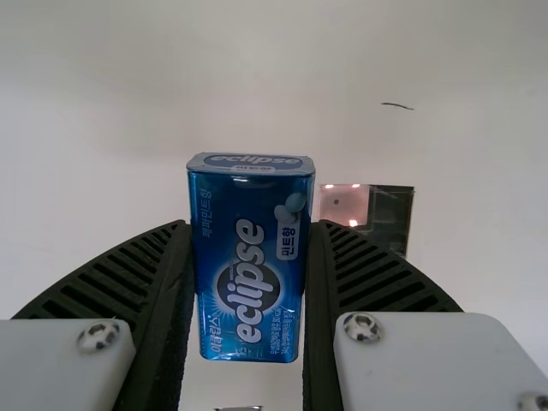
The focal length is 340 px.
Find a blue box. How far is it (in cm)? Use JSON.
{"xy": [250, 199], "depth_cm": 10.4}
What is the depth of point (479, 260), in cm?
26.2
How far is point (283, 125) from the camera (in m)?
0.225
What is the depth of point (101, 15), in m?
0.201
